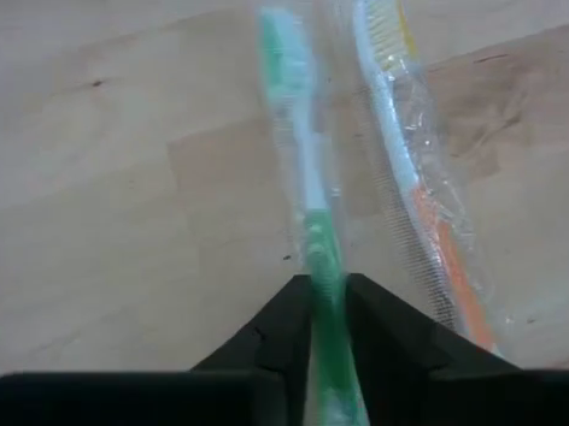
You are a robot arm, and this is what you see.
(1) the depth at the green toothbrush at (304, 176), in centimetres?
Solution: 12.4
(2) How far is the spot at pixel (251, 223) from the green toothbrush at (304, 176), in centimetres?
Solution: 2.2
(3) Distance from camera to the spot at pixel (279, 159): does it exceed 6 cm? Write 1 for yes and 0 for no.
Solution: 1
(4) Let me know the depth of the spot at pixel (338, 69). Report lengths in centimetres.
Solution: 13.3
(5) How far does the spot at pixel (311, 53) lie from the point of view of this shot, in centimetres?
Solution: 13.5
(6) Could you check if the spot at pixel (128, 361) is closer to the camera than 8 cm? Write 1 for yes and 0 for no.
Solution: 0
